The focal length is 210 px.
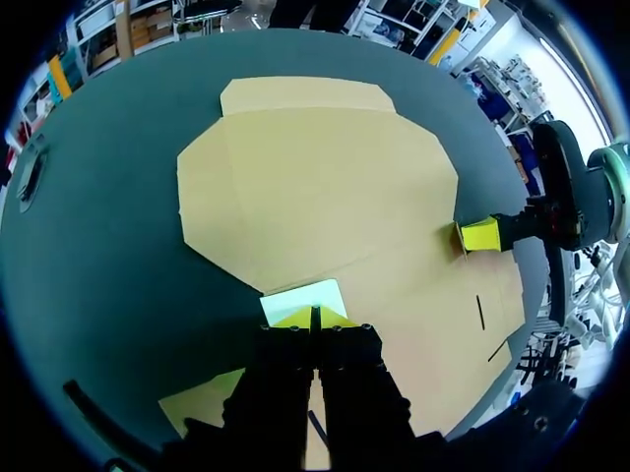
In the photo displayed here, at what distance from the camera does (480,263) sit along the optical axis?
172 mm

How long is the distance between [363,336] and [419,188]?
146 millimetres

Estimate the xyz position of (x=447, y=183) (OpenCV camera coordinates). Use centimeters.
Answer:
(13.8, -5.0, 18.5)

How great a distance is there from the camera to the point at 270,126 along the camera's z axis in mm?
145

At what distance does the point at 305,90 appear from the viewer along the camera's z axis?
6.55 inches

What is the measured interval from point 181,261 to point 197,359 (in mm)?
60

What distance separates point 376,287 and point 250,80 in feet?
0.67

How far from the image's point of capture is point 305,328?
3.15 inches

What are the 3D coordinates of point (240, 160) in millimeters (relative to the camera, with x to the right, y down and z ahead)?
(-52, -48, 130)

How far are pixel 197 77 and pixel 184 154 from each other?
120 millimetres

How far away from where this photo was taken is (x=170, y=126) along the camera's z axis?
0.12 meters

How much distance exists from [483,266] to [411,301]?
4.71 inches

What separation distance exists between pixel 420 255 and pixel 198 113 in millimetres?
219

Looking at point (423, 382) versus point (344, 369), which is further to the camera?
point (423, 382)

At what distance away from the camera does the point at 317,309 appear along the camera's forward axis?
0.335ft

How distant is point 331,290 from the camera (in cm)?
12.0

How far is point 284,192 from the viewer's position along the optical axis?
13.2 cm

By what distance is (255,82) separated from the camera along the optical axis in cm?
14.8

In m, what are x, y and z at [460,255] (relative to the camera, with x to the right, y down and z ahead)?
(0.137, 0.023, 0.164)

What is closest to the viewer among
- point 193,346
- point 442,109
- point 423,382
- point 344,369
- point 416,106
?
point 344,369

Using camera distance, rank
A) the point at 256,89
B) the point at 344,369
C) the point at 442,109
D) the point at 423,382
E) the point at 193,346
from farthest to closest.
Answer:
the point at 442,109 > the point at 256,89 > the point at 423,382 > the point at 193,346 > the point at 344,369

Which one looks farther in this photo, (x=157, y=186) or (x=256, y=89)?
(x=256, y=89)
